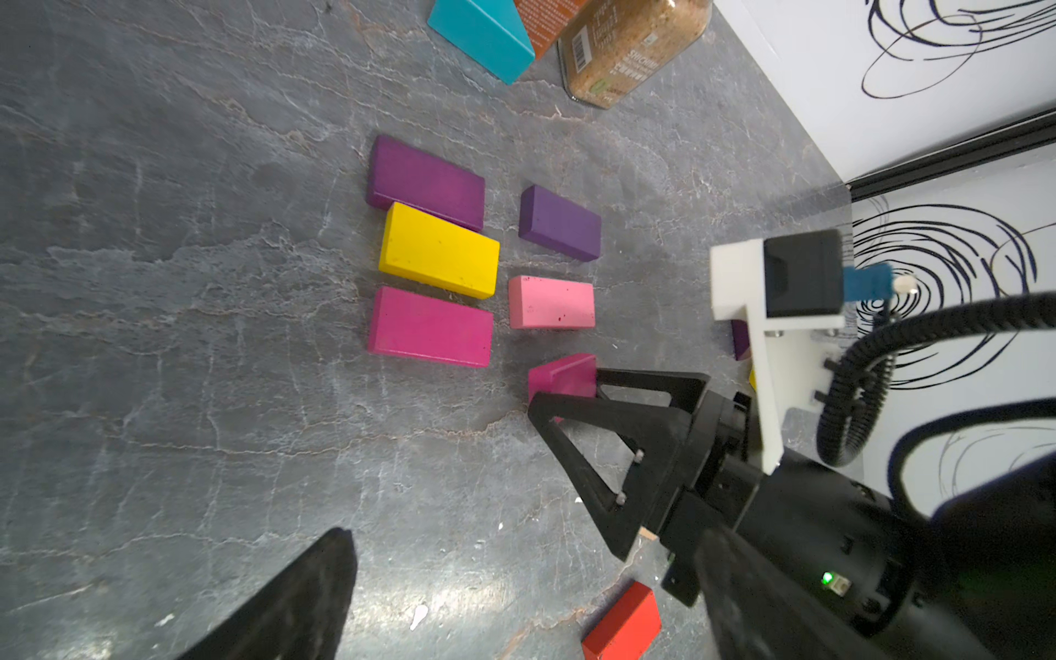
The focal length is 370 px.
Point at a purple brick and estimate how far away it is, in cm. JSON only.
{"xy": [416, 180], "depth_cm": 18.6}
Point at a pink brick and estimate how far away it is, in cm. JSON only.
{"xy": [548, 303], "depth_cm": 22.9}
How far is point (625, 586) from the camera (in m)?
0.267
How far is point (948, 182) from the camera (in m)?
0.637
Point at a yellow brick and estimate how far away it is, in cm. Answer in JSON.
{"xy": [434, 253], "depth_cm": 18.8}
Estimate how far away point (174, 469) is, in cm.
13.7
